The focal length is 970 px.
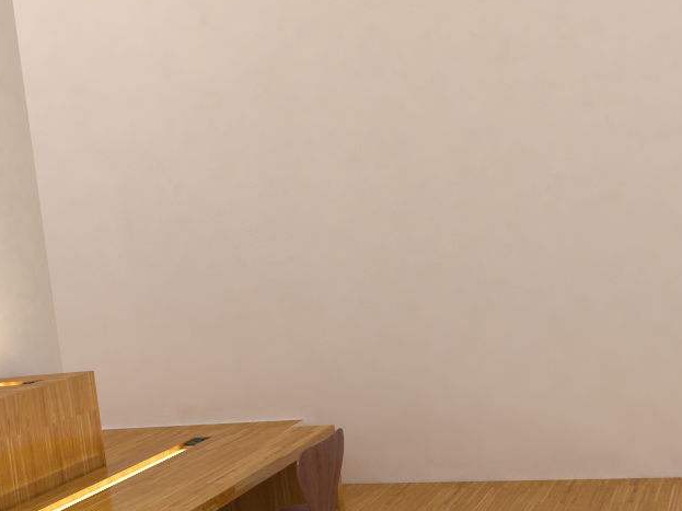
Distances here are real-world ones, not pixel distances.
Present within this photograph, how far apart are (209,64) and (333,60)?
2.57 ft

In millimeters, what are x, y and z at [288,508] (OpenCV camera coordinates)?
(-198, 953, 3683)

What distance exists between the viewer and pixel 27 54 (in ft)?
20.1

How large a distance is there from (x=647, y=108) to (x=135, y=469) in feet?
9.51

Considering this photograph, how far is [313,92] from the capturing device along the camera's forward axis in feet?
17.6

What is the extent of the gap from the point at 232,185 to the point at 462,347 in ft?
5.32

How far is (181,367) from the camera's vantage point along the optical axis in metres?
5.84

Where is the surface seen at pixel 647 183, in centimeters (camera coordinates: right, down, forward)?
(149, -35, 472)

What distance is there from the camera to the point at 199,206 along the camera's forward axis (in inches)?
225

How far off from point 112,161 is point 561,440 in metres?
3.09

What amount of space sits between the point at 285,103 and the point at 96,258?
1600 millimetres

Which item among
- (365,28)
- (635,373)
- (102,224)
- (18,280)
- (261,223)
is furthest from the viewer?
(102,224)

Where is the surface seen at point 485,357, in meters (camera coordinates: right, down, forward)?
(0.76, 0.53, 5.11)

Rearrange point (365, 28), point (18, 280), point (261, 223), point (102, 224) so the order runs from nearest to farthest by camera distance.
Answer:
point (18, 280)
point (365, 28)
point (261, 223)
point (102, 224)

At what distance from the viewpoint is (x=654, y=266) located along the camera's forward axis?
474 cm

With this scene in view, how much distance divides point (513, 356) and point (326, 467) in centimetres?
190

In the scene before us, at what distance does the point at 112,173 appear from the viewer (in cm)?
594

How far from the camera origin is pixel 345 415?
214 inches

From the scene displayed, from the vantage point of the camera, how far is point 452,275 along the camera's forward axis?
5.14m

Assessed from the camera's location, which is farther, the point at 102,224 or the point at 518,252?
the point at 102,224

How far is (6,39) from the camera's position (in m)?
4.26

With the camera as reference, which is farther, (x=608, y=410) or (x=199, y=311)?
(x=199, y=311)

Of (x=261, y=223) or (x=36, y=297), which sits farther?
(x=261, y=223)
